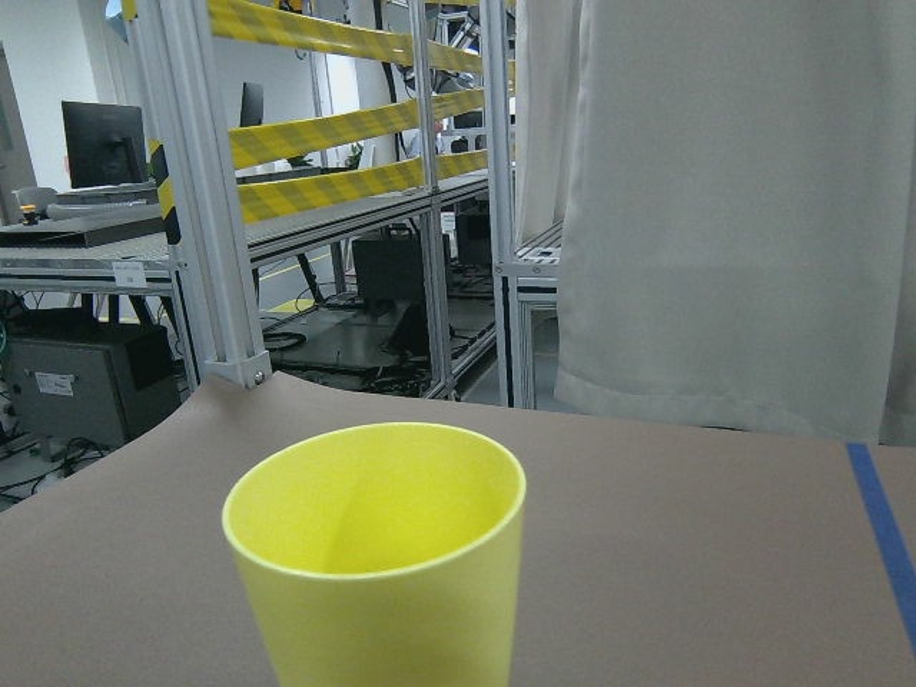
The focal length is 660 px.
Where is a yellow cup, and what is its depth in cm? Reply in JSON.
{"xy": [374, 536], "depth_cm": 20.6}
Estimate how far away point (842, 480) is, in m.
0.332
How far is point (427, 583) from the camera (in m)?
0.143
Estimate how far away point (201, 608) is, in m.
0.277
